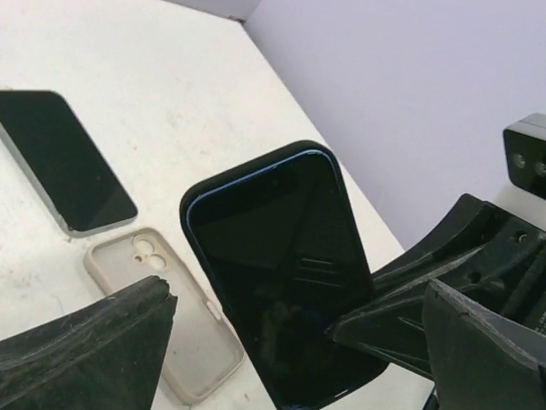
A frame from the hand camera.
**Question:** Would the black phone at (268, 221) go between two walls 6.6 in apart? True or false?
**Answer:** true

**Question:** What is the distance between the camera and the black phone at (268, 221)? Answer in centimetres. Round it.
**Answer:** approx. 20 cm

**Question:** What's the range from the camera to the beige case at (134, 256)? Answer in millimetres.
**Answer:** approx. 376 mm

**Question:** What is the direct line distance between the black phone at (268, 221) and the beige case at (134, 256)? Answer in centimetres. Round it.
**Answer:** approx. 22 cm

